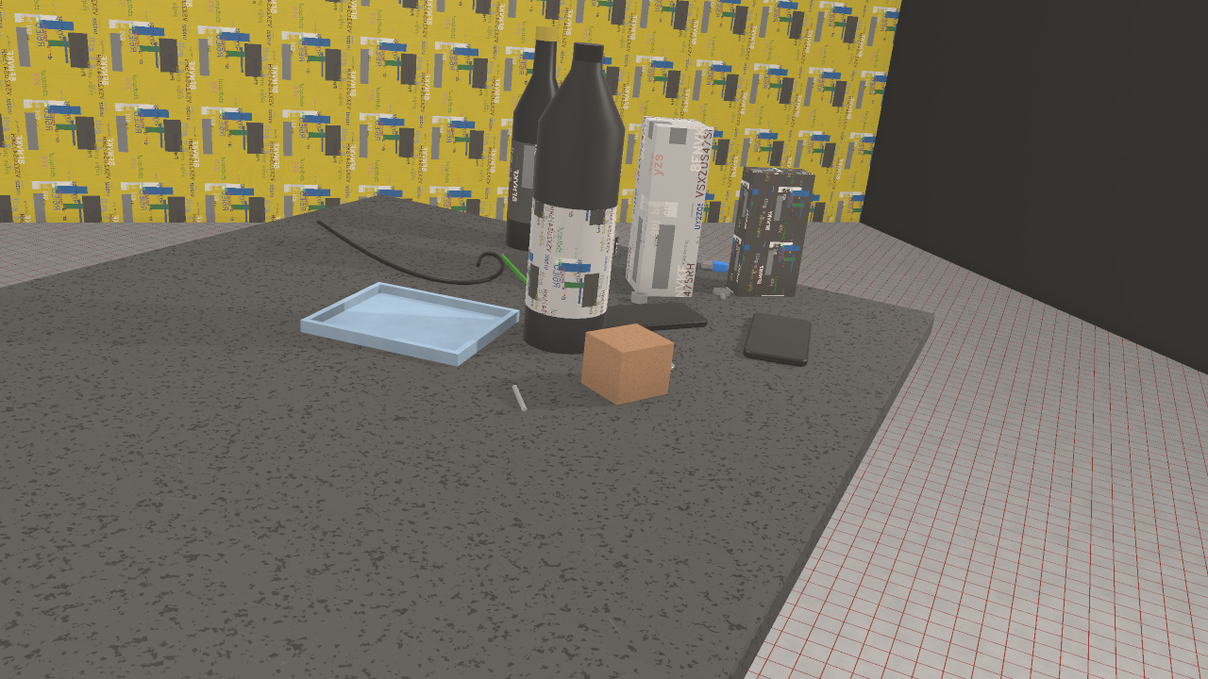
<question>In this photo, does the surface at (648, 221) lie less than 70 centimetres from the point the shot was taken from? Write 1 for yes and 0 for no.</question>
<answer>0</answer>
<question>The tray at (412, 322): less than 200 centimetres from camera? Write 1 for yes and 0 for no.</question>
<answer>1</answer>
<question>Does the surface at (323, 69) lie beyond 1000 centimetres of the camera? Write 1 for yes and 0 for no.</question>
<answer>0</answer>
